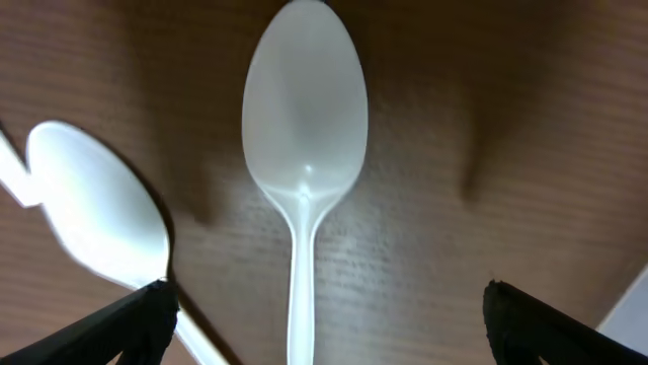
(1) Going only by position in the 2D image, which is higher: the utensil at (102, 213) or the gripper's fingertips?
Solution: the utensil at (102, 213)
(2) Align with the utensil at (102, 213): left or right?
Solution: left
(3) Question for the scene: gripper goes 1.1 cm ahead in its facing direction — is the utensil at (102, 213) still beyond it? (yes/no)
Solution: yes
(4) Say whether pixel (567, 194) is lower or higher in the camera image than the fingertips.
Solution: higher
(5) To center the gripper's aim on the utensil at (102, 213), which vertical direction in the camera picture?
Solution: up
